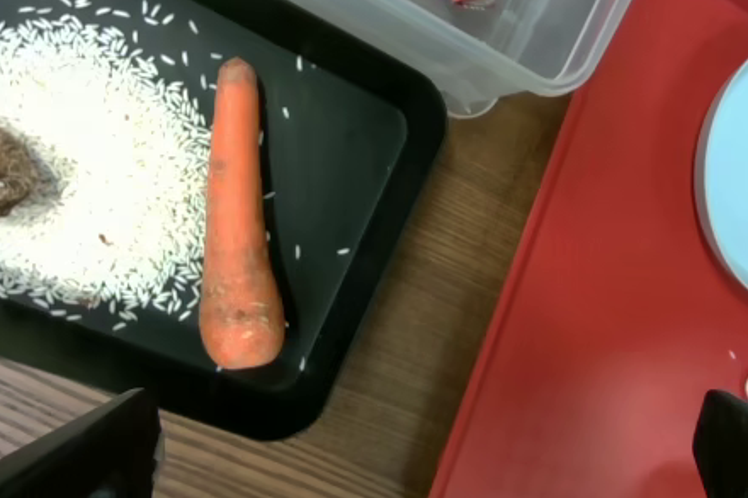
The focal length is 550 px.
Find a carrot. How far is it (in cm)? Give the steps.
Pixel: (240, 298)
Endpoints: (241, 62), (241, 367)
Size in the image = 367 - 62 = 305 px
True size ≈ 14.4 cm
Depth = focal length · true size / size in the image = 550 · 14.4 / 305 = 26.0 cm
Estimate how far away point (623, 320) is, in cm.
34.5
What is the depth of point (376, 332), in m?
0.304
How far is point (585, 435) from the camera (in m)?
0.342
